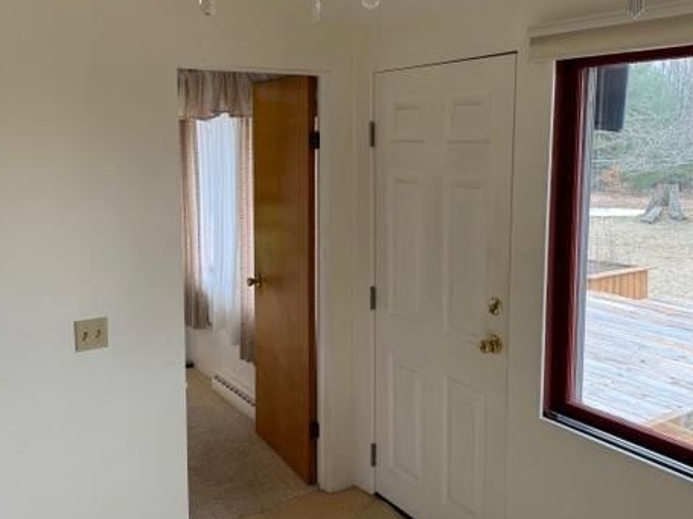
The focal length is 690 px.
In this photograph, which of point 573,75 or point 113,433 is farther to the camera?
point 113,433

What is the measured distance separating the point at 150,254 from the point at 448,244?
112cm

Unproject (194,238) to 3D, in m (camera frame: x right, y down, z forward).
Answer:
(-1.01, -0.14, 4.55)

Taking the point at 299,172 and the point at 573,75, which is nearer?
the point at 573,75

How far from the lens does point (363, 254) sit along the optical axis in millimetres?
3058

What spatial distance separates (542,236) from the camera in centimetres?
224

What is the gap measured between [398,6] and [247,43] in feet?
1.98

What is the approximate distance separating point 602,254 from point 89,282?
1.74 metres

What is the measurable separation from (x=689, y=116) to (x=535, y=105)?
477 millimetres

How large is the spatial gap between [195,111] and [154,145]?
1.29 m

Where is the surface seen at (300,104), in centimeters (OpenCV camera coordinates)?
(-20, -70, 305)

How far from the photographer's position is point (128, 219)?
2.49 metres

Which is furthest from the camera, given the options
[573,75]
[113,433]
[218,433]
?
[218,433]

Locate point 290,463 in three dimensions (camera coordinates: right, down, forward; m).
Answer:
(-0.28, 1.01, 3.48)

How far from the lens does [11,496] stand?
7.93 feet

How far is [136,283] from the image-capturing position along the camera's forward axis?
8.37 feet

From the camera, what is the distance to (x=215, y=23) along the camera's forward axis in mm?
2581

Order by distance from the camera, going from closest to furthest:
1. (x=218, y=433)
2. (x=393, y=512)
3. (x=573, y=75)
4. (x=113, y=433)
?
(x=573, y=75), (x=113, y=433), (x=393, y=512), (x=218, y=433)

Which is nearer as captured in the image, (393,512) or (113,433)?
(113,433)

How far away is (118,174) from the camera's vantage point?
244 cm

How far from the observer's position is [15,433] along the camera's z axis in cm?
239

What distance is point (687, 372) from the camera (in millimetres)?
1994

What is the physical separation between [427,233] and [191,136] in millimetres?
2285
